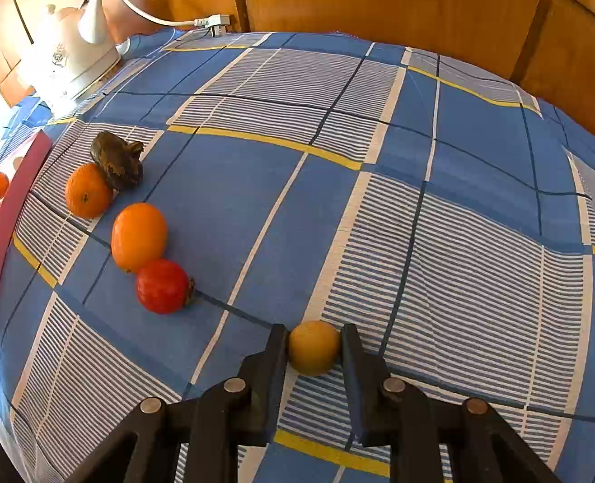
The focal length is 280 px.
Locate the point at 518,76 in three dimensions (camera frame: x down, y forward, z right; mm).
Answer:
(-220, 221, 276)

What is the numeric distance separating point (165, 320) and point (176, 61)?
320 millimetres

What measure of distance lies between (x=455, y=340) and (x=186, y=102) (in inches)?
10.81

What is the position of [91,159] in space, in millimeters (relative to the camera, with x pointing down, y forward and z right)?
(-81, 202, -197)

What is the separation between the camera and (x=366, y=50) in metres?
0.241

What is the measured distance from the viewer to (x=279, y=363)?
0.094m

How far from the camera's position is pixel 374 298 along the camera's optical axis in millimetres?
127

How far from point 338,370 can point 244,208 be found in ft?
0.330

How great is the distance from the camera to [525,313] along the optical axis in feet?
0.372

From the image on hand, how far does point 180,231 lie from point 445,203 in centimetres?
15.9

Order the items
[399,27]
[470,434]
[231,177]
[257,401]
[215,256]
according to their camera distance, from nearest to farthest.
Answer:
[470,434] < [257,401] < [215,256] < [231,177] < [399,27]

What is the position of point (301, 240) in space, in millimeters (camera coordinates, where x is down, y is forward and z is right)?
(-1, 145, 2)

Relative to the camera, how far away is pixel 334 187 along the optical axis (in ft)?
0.522

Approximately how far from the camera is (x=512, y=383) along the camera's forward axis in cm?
9.7

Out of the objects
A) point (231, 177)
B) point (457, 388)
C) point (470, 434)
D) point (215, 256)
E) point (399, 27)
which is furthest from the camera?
point (399, 27)

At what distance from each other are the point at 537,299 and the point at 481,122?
0.506 ft

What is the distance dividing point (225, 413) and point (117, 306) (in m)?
0.111

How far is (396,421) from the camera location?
63 millimetres

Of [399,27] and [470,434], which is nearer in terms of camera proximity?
[470,434]

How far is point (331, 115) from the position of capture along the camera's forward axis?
19.0 cm

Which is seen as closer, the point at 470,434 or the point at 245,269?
the point at 470,434

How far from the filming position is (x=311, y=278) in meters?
0.134

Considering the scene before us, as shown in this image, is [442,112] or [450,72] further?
[450,72]
